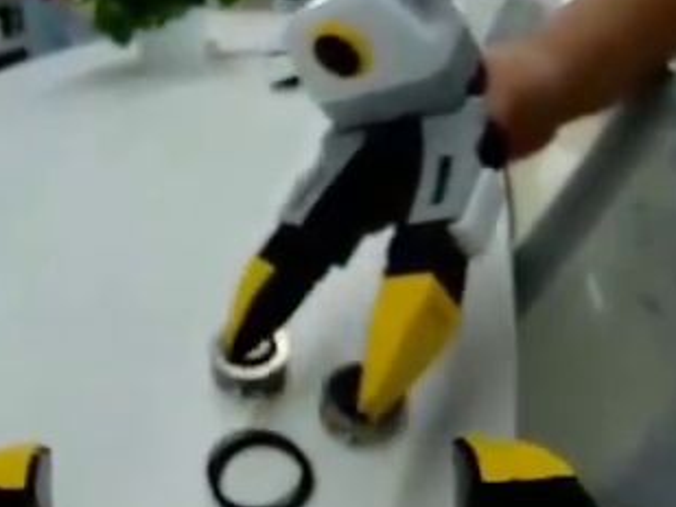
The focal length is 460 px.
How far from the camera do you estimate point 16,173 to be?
426mm

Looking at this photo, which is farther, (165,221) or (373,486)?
(165,221)

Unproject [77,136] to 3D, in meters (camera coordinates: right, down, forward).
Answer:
(-0.331, -0.152, 0.518)

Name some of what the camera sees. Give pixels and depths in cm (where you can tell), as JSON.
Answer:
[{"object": "loose black rubber ring", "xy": [261, 475]}, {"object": "metal wheel", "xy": [346, 407], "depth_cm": 21.2}]

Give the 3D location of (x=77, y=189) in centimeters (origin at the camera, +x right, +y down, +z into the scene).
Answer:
(-25.2, -6.3, 40.2)

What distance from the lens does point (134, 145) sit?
1.629ft

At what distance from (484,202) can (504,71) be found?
10.0 cm

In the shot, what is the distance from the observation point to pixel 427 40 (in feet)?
0.57

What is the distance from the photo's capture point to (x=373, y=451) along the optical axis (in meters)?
0.21

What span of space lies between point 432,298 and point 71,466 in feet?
0.59

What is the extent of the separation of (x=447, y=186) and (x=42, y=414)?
224mm

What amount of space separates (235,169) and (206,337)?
236mm

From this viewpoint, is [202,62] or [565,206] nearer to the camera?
[565,206]

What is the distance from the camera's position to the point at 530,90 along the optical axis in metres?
0.23

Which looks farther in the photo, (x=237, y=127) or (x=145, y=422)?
(x=237, y=127)

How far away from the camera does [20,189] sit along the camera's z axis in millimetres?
395

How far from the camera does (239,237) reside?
355 mm

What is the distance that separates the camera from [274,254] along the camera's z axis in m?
0.22
